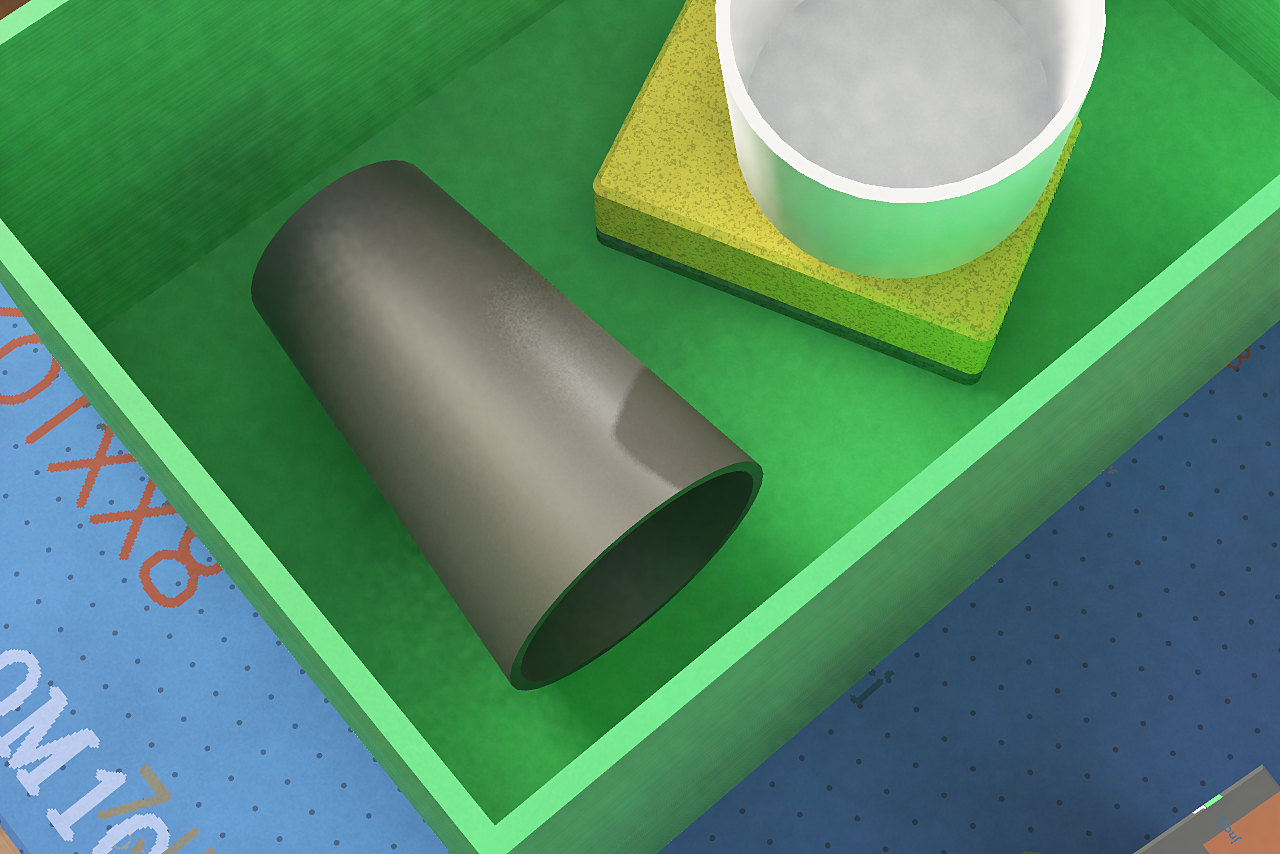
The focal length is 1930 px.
Report the longest visible dimension of the cup at x=498, y=421.
Options: 0.03 m | 0.13 m | 0.06 m | 0.26 m

0.13 m

Estimate the cup at x=498, y=421's real width, not how big it looks in the image.
Options: 0.04 m | 0.06 m

0.06 m

How far is the cup at x=498, y=421 from where the picture was taken?
Options: 0.19 m | 0.90 m | 0.41 m | 0.09 m

0.41 m

